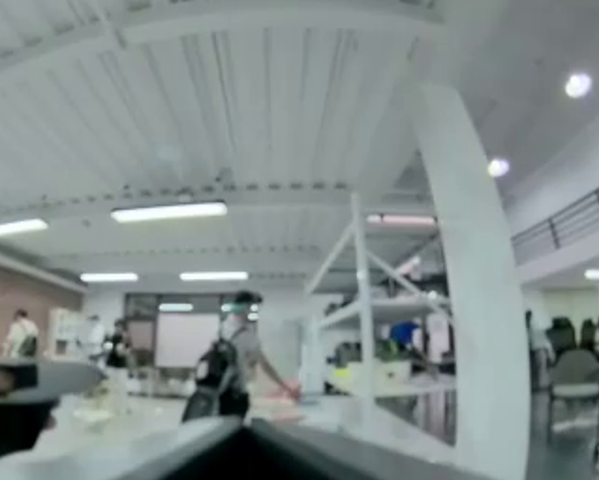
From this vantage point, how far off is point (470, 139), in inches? Approximately 57.0 in.
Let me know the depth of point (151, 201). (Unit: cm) Approximately 294.4 cm.
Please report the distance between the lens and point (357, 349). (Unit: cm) Approximately 236.1 cm.
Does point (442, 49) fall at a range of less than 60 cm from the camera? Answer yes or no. No.
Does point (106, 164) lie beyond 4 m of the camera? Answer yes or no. No.
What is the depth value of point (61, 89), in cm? Approximately 147.1 cm.
